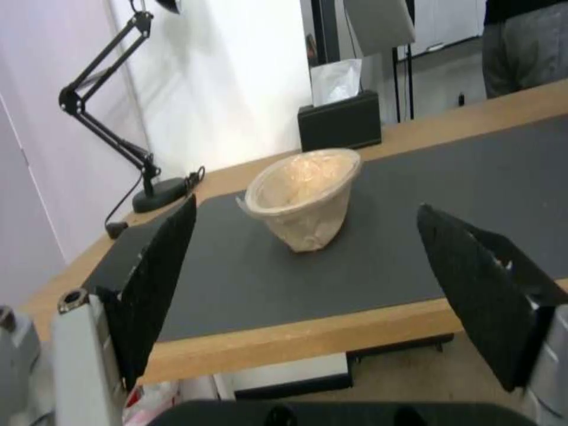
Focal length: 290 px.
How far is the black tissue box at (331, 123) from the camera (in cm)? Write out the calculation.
Real size ≈ 19.3 cm
Opposite edges: (299, 128), (379, 116)
Apparent size = √((379 - 299)² + (128 - 116)²) = 81 px
Depth = focal length × real size / apparent size = 290 × 19.3 / 81 = 69.1 cm
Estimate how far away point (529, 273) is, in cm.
7.6
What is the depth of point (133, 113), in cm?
85.4
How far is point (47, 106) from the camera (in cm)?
86.9
